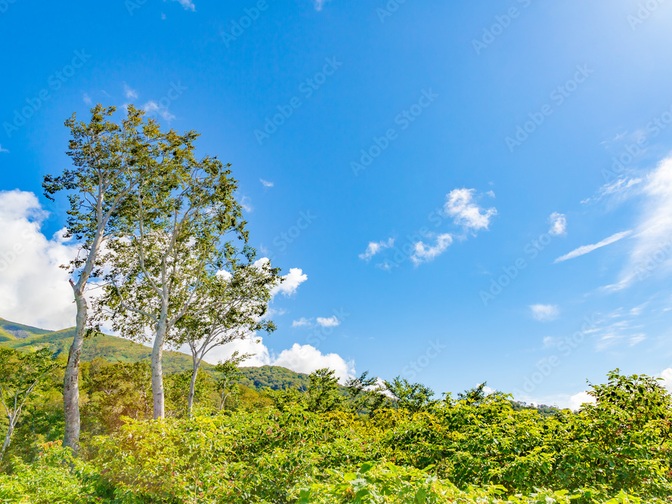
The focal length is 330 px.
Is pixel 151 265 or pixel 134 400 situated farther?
pixel 134 400

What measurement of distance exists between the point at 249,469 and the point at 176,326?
1970 cm

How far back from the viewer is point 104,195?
16262 mm

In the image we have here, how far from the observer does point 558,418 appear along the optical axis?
23.3 feet

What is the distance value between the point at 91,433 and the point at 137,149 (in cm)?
3184

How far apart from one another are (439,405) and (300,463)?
3187mm

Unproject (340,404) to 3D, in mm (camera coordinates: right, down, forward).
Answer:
(529, 17137, 37303)

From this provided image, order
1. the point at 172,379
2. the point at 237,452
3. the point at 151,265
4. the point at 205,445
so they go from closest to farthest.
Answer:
the point at 205,445
the point at 237,452
the point at 151,265
the point at 172,379

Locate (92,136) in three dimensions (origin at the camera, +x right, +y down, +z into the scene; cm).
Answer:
(-1124, -534, 1558)

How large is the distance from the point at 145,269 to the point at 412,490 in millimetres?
17816

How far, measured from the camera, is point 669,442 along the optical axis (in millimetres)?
5234

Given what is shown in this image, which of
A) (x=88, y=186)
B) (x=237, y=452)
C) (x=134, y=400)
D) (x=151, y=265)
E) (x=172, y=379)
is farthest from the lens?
(x=172, y=379)

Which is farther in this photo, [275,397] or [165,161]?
[275,397]

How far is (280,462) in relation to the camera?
19.2 feet

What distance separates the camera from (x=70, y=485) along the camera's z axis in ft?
21.1

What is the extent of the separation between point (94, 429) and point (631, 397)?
143 feet

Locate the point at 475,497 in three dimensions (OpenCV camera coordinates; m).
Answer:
(1.39, 2.44, 3.28)

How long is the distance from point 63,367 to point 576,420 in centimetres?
4063

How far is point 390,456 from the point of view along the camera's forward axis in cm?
638

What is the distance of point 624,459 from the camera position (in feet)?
15.8

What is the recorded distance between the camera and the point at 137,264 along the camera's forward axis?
717 inches

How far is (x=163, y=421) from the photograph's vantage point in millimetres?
6527
